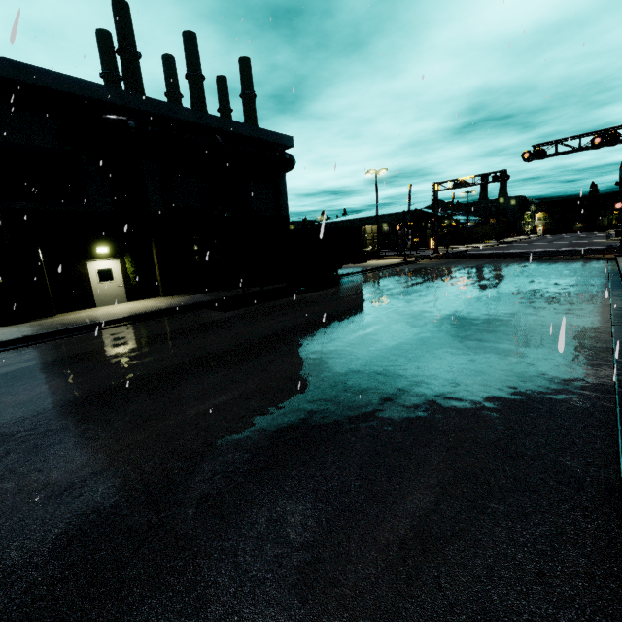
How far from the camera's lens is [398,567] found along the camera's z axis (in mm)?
2584

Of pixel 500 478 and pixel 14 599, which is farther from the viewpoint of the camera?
pixel 500 478

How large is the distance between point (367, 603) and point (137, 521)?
94.5 inches

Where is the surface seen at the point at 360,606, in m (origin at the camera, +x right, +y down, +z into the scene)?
(0.37, 2.21, 2.32)

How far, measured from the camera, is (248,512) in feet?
10.6

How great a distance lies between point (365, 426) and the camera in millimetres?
4586

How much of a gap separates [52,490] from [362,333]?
728 centimetres

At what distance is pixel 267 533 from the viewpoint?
2.98 metres

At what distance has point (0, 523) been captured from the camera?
3338 mm

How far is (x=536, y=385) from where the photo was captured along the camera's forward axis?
5.39 m

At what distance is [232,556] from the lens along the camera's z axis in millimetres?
2783

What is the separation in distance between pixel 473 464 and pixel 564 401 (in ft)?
7.68

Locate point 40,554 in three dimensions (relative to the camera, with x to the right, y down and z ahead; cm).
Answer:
(-256, 230, 294)

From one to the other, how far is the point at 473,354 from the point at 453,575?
5281mm

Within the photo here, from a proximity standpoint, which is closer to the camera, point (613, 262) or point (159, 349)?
point (159, 349)

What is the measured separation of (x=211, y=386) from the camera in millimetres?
6359

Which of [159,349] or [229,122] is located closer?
[159,349]

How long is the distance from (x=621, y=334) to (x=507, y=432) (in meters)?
5.67

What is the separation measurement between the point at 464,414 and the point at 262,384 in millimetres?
3635

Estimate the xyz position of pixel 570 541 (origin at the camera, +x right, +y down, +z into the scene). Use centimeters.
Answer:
(223, 199, 268)

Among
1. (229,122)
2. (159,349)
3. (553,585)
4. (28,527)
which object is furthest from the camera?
(229,122)

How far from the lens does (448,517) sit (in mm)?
3002

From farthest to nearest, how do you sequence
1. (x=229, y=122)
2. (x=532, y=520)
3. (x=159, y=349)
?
1. (x=229, y=122)
2. (x=159, y=349)
3. (x=532, y=520)
